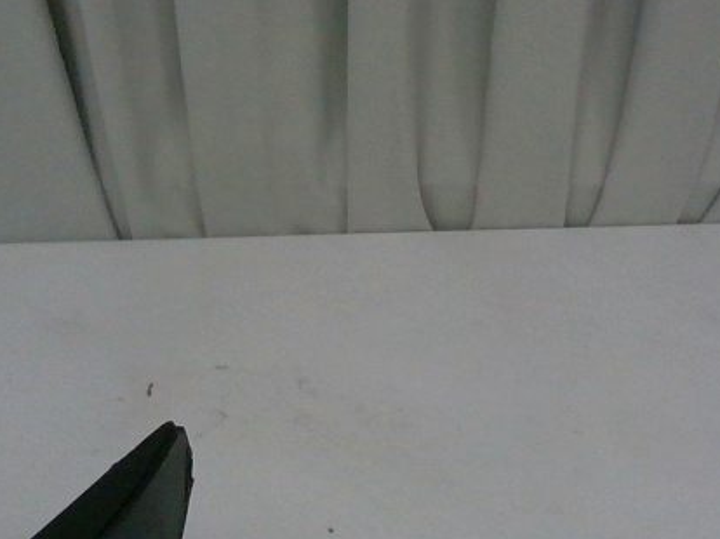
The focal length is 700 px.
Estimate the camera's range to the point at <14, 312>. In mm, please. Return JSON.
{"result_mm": 585}
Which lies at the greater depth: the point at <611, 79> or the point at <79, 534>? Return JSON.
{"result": "point at <611, 79>"}
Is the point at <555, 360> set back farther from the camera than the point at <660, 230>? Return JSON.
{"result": false}
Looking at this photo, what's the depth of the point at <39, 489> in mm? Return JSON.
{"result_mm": 424}
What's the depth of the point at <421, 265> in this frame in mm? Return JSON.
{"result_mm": 639}
